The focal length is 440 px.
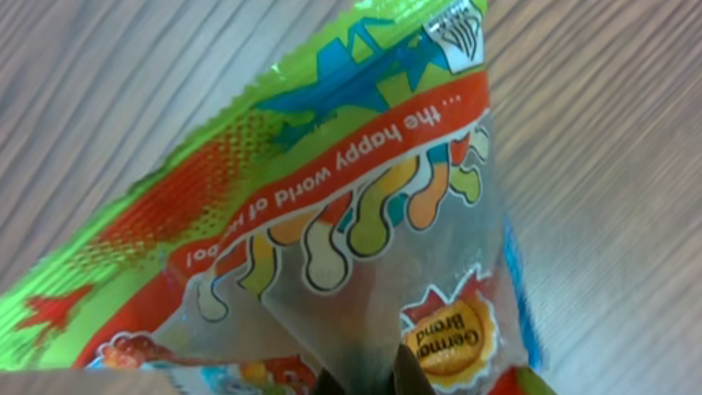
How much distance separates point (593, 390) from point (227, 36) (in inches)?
10.34

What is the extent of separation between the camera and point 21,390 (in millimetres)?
224

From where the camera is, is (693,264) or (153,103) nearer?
(153,103)

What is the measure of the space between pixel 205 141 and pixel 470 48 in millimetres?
123

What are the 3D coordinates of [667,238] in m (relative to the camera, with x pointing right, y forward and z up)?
(0.166, 0.222, -0.021)

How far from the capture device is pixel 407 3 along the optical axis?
0.191 m

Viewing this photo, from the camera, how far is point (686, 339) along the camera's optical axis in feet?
0.767

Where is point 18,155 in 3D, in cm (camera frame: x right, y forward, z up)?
(-14.8, 20.3, 1.9)

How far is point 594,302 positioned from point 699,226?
0.068 meters

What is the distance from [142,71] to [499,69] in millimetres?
160

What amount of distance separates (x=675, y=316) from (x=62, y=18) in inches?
13.11

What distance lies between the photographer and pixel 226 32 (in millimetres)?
196

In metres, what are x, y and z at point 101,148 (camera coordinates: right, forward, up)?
(-0.112, 0.204, 0.022)

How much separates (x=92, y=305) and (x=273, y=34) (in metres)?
0.142

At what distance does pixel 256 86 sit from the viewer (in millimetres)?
200

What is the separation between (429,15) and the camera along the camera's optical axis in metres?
0.188

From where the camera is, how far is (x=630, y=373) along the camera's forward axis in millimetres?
236

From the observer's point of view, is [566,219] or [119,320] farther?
[566,219]

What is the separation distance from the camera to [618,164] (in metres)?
0.214

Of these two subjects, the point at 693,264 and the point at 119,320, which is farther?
the point at 693,264

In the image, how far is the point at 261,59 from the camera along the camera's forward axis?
0.199 metres
